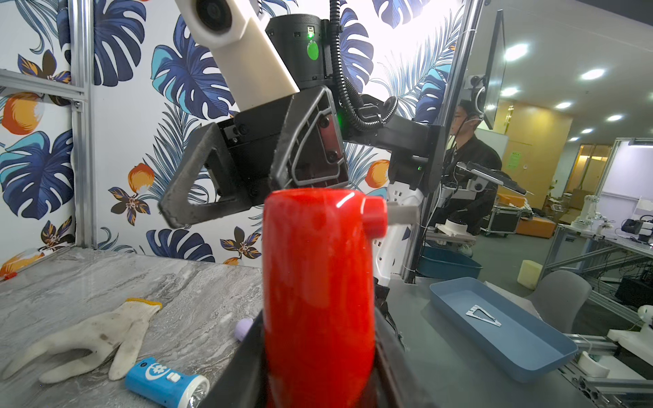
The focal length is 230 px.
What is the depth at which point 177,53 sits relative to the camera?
0.627 metres

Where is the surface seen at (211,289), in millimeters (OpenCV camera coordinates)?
(-273, 225, 566)

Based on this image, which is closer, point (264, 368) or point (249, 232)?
point (264, 368)

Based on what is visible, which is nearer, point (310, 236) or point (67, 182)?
point (310, 236)

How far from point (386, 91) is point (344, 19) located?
215 mm

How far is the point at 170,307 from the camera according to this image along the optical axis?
48.8cm

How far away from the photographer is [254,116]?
17.9cm

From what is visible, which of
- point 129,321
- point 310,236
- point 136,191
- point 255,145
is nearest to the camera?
point 310,236

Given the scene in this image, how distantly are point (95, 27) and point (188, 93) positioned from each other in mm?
273

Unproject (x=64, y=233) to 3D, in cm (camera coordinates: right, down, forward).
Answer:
(-74.5, 11.2, 65.8)

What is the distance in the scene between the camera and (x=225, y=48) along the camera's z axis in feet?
0.535

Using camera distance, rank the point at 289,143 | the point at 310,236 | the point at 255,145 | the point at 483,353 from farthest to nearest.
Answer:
the point at 483,353 > the point at 255,145 > the point at 289,143 > the point at 310,236

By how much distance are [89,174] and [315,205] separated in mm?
908

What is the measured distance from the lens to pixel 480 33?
0.611m

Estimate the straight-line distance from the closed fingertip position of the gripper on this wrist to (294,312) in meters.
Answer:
0.040

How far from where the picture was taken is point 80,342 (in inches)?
14.09

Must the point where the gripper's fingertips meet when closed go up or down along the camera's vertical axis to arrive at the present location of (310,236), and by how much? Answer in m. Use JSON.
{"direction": "up", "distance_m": 0.039}

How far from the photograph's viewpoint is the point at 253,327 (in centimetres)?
8.0

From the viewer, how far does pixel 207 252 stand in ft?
2.473

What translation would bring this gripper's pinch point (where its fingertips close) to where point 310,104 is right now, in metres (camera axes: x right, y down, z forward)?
(-0.008, -0.106, 0.057)

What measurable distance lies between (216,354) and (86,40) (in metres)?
0.798

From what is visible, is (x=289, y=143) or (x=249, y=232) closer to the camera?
(x=289, y=143)

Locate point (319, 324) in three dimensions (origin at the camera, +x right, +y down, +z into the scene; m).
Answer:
(-0.001, 0.033, 0.061)

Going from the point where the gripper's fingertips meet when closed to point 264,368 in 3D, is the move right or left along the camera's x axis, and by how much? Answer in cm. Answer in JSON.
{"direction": "left", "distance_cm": 1.8}

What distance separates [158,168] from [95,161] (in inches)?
6.95

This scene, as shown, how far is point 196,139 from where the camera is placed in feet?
0.517

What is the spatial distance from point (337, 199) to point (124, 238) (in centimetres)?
92.5
